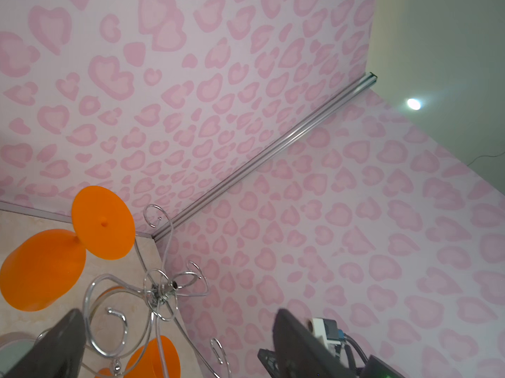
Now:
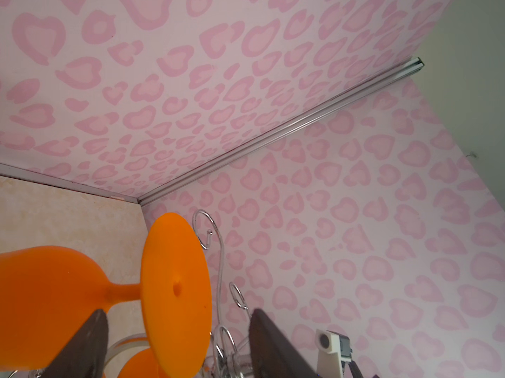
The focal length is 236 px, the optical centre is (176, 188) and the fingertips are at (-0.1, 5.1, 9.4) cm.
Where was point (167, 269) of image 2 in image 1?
[94, 214]
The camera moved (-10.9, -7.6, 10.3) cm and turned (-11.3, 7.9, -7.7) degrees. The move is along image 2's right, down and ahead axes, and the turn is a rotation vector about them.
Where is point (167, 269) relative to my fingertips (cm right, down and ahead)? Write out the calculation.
Match in image 1: (94, 214)
Lens distortion: small
Corrected for the turn = (94, 214) rotated by (11.3, -7.9, 7.7) degrees = (55, 153)
Shift in y = 153 - 269 = -116 px
Pixels from centre = 153 - 188 = -35 px
Depth = (focal length * move down - pixels from centre * move ahead) / shift = (236 * (-7.6) - (-35) * 10.3) / (-116) = (-1793.6 - (-360.5)) / (-116) = -1433.1 / (-116) = 12.4 cm
Right of the camera: about -0.5 cm
Down from the camera: about 4.0 cm
From the fingertips = (right, down, depth) - fingertips = (-0.5, 4.0, 12.4) - (-0.1, 5.1, 9.4) = (-0.4, -1.1, 3.0) cm
Would closing now pinch that exact spot? no
